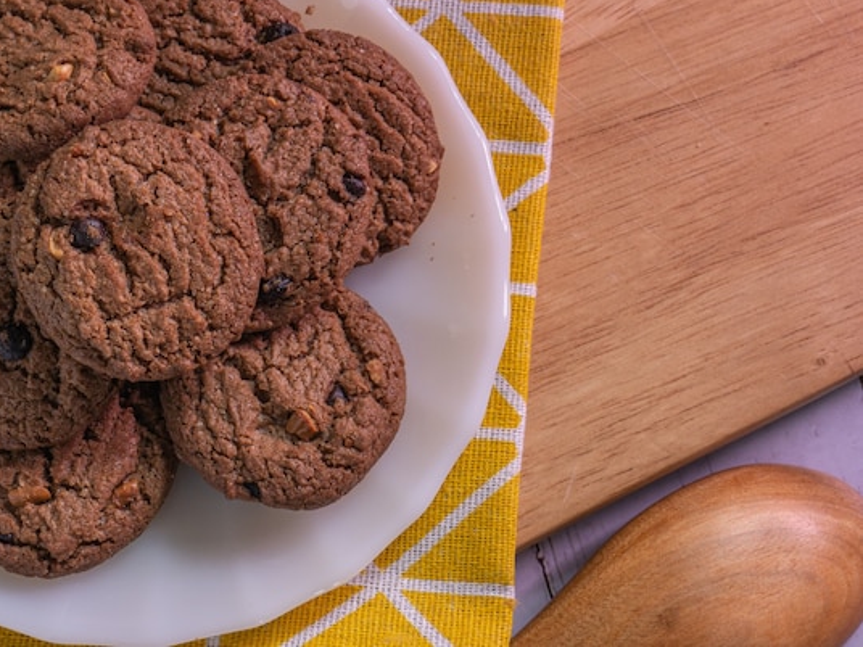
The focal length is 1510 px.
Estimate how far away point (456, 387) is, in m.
0.39
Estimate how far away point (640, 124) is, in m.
0.43
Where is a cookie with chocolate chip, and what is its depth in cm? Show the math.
Pixel: (137, 248)
Opposite edges: (86, 129), (189, 367)
Size in the image = √((189 − 86)² + (367 − 129)²) = 259 px
Physical size ≈ 6.0 cm
Distance = focal length × physical size ÷ size in the image = 1510 × 6.0 ÷ 259 = 35.0 cm
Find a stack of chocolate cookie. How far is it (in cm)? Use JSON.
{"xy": [147, 253], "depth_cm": 34.6}
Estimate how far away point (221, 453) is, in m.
0.37
